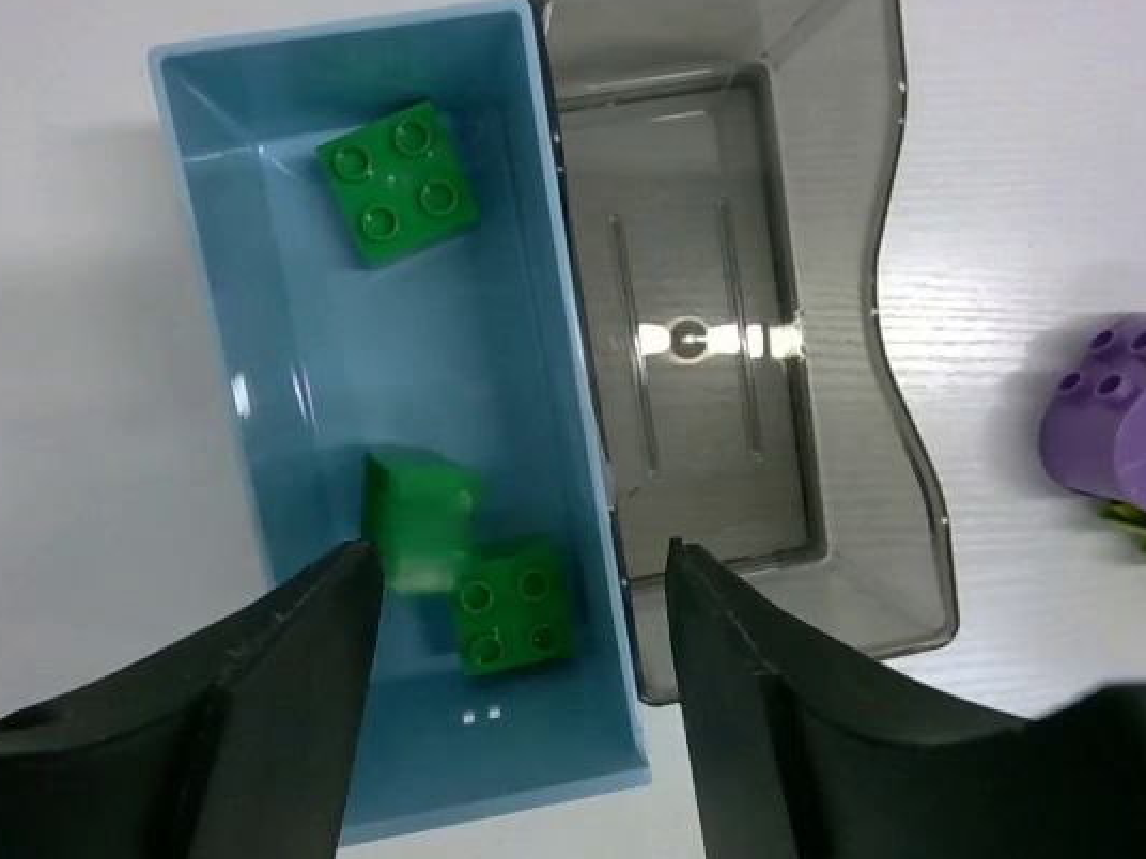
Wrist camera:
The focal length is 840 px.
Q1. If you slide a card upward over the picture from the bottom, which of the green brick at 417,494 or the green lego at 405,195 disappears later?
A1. the green lego

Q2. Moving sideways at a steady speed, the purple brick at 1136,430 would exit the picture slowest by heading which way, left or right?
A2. left

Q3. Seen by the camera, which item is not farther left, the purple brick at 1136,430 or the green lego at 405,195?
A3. the purple brick

